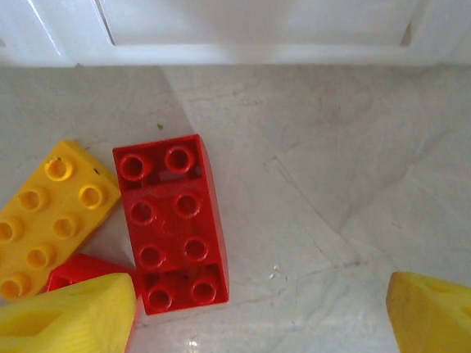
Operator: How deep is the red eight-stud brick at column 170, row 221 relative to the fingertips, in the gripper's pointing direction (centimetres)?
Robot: 2.8 cm
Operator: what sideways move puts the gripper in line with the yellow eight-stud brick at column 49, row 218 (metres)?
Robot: left 0.081 m
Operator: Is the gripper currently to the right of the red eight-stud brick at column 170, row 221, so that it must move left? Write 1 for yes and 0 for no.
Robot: 1
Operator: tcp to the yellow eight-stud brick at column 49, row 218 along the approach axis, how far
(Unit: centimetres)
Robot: 3.5 cm
